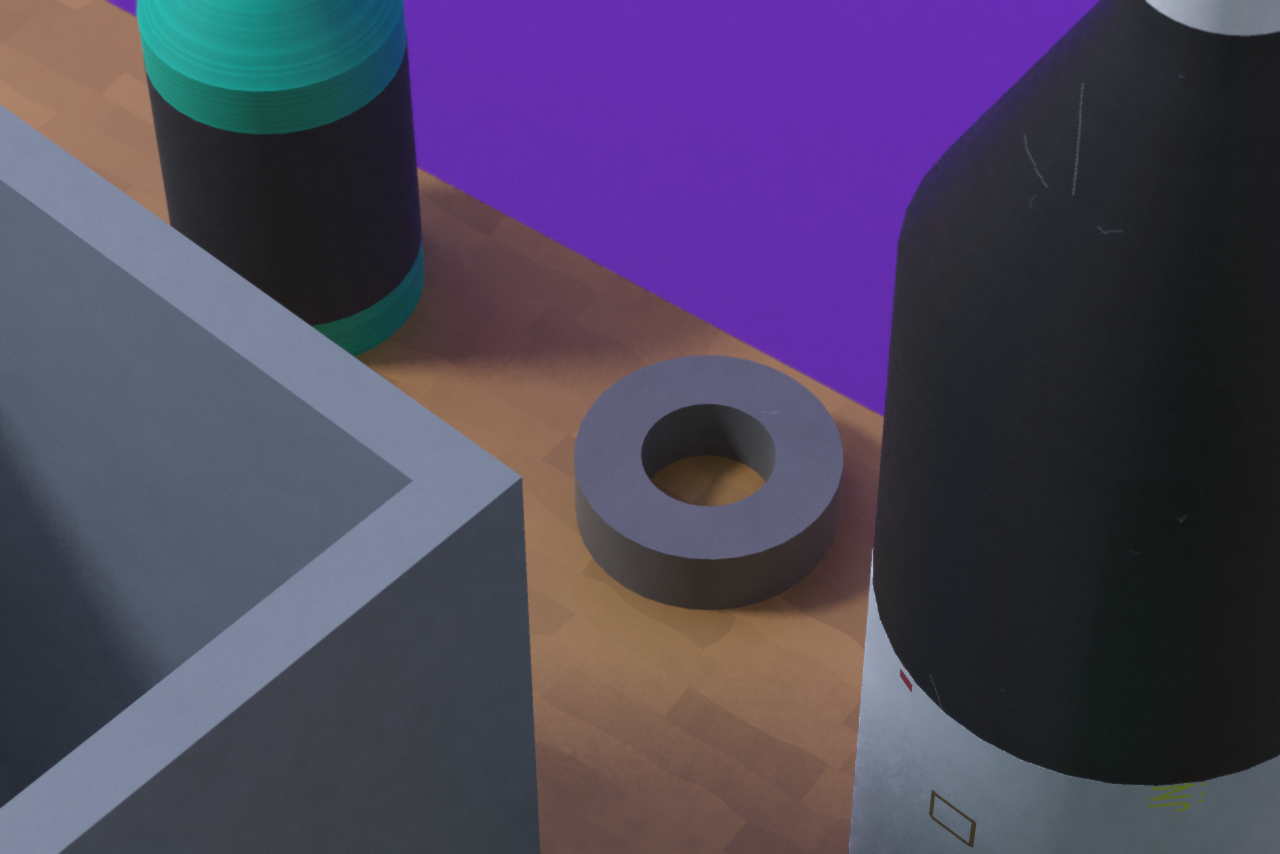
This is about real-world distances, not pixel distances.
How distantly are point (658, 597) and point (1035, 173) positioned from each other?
29.6cm

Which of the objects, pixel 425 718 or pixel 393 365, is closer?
pixel 425 718

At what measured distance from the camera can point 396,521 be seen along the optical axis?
49.0 cm

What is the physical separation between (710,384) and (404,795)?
27.1 centimetres

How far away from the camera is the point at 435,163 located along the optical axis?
134.7cm

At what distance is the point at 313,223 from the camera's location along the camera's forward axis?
0.771 metres

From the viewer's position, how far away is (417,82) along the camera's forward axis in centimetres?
131.8

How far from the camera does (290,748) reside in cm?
48.5

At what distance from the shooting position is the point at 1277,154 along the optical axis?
0.460 meters

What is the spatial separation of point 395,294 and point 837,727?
164 mm

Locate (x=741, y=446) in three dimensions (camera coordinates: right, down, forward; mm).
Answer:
(25, 5, 782)

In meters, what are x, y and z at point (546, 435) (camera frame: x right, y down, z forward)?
(-0.023, 0.002, 0.793)

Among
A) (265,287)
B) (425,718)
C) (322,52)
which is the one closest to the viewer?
(425,718)

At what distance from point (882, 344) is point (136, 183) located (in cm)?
44.7

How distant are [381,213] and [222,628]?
0.711 ft

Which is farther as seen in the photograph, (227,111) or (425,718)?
(227,111)

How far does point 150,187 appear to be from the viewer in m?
0.850

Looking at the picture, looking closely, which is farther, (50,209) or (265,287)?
(265,287)

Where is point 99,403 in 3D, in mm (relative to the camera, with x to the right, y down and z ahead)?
(-95, -4, 564)

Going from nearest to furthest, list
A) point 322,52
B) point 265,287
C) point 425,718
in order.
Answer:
1. point 425,718
2. point 322,52
3. point 265,287

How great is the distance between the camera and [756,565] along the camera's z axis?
747 millimetres

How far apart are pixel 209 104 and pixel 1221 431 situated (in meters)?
0.335

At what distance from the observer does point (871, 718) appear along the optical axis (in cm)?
58.0
